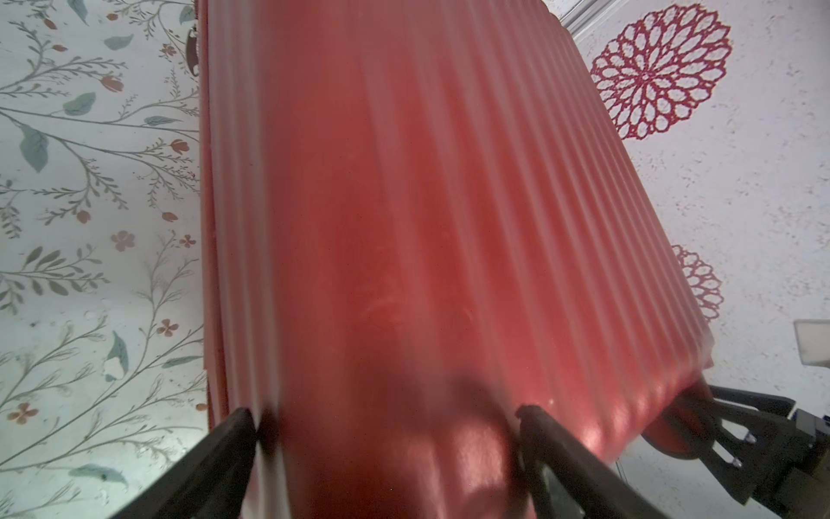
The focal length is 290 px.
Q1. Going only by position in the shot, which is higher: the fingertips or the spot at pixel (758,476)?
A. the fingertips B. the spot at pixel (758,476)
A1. A

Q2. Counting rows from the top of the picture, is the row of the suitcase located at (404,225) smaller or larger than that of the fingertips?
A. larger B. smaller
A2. B

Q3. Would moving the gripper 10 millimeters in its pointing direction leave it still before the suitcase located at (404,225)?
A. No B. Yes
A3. B

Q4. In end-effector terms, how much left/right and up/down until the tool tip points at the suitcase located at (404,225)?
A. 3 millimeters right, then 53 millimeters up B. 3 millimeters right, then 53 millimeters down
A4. A

